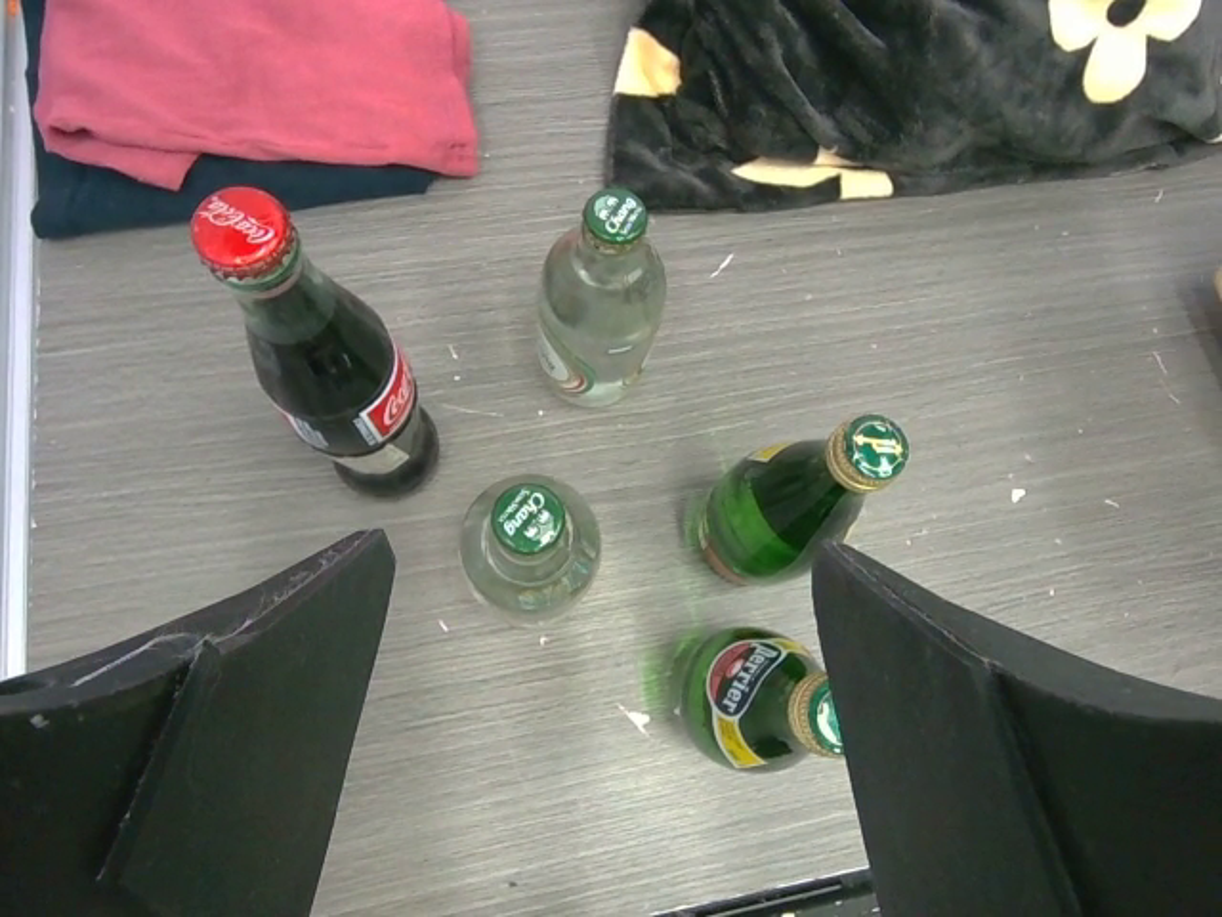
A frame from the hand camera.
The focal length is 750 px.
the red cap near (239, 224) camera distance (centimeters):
21.0
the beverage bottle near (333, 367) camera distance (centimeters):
27.4
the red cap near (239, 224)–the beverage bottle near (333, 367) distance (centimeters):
7.2
